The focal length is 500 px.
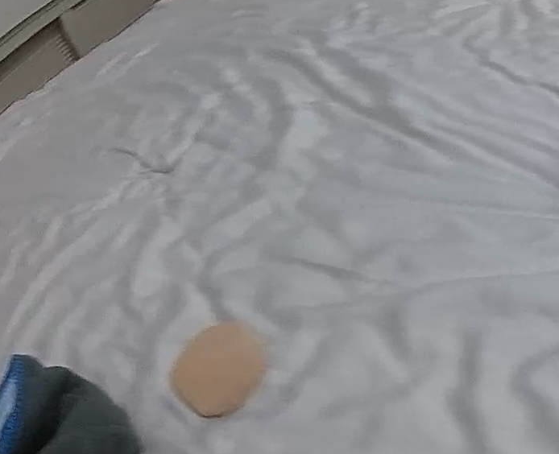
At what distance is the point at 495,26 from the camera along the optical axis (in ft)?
1.371

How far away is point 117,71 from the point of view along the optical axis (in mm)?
581

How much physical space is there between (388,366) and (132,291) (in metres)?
0.148

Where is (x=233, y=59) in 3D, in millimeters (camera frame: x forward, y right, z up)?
(486, -48, 167)

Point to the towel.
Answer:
[57, 443]

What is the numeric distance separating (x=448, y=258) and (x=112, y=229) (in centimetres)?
20.9

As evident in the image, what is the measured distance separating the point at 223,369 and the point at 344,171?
13.9 cm

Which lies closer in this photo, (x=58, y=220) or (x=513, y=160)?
(x=513, y=160)

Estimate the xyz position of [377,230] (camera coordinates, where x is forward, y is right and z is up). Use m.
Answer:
(0.252, 0.048, -0.001)

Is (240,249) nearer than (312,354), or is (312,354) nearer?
(312,354)

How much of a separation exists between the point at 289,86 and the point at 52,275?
227 millimetres

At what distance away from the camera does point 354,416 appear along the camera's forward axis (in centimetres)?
18.1

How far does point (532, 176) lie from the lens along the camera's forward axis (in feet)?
0.829

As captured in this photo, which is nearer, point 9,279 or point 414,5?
point 9,279

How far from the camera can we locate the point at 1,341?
0.276 m

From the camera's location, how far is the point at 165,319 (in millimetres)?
247

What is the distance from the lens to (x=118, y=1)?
4.863 ft

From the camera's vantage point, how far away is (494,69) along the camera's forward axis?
35.2 centimetres
